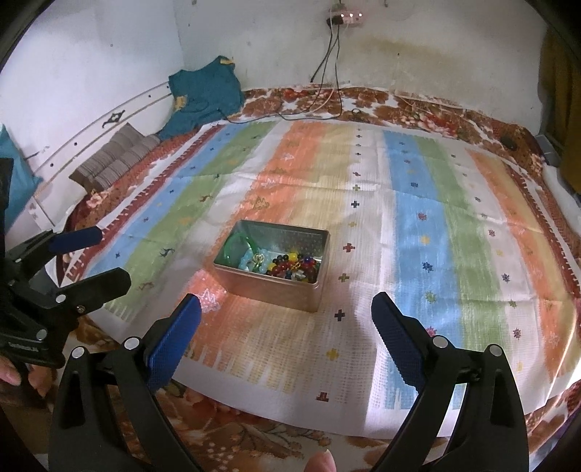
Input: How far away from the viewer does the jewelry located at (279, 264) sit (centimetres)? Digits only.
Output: 34.5
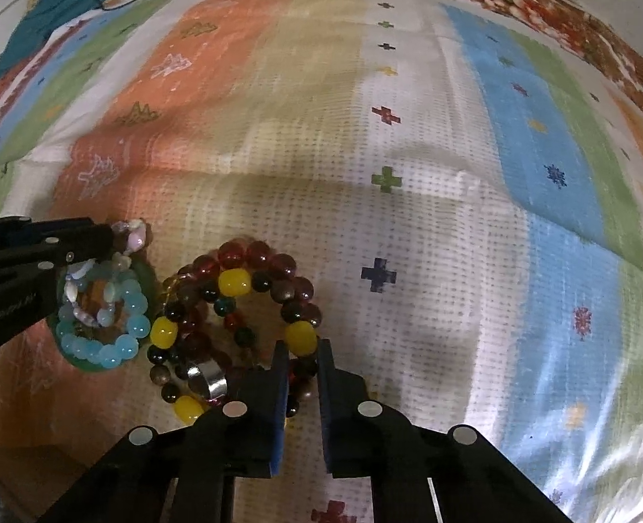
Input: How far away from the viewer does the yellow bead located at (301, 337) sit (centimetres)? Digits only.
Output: 11.8
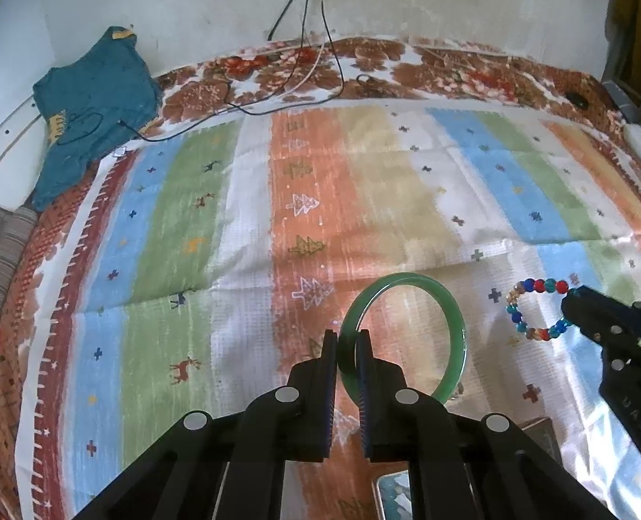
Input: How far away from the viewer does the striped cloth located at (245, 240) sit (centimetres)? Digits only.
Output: 34.6
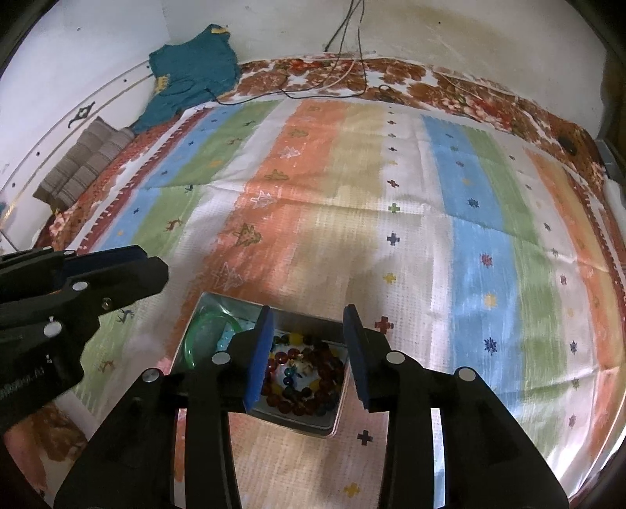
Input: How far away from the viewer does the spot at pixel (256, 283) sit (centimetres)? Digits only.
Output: 28.0
